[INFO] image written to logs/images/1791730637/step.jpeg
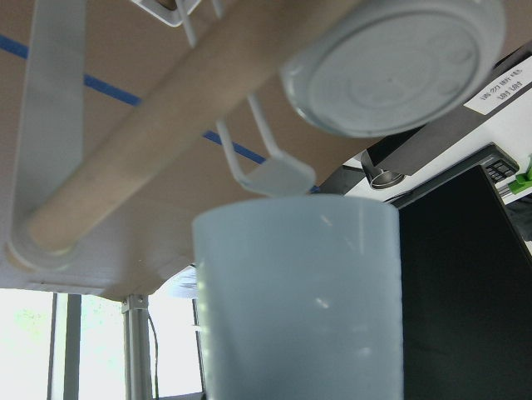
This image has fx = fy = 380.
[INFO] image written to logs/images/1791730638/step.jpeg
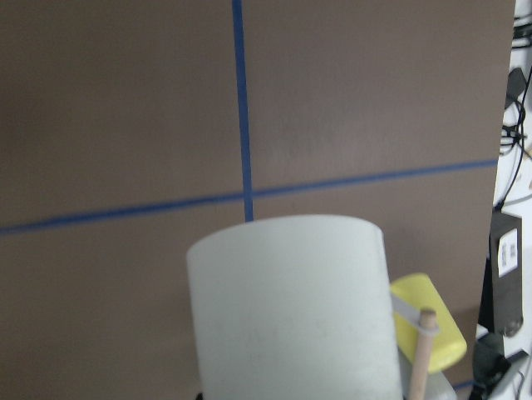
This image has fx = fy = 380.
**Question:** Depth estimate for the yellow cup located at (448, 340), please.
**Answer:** 376 millimeters

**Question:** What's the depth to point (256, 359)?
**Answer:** 127 millimeters

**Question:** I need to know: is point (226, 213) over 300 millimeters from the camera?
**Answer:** yes

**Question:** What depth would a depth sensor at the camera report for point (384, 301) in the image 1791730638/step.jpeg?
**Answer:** 147 millimeters

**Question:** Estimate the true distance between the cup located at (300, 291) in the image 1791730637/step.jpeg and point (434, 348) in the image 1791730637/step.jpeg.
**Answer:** 399 millimeters

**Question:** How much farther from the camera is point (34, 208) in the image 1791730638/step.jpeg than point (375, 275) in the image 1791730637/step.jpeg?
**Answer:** 242 millimeters

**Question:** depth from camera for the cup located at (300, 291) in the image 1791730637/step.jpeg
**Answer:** 96 millimeters

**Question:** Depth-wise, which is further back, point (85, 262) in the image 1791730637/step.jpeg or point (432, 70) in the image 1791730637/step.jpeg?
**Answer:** point (85, 262) in the image 1791730637/step.jpeg

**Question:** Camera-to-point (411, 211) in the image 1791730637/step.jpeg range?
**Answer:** 485 millimeters

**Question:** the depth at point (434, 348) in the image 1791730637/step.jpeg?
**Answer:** 425 millimeters

